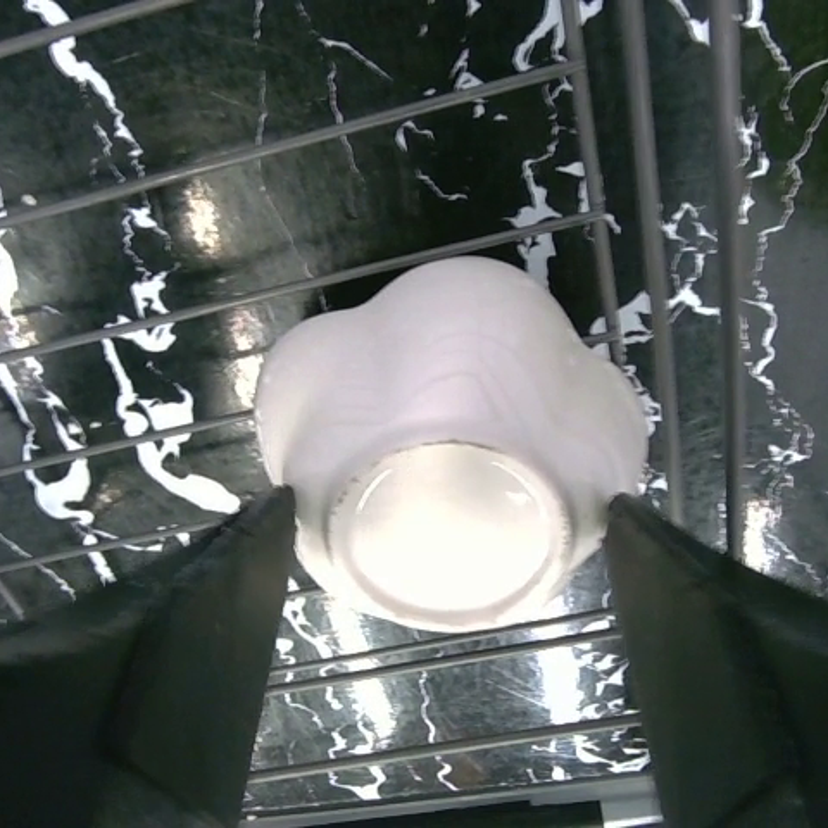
How far is the white bowl at (454, 444) from the end effector fingertips, in mm?
Answer:
around 28 millimeters
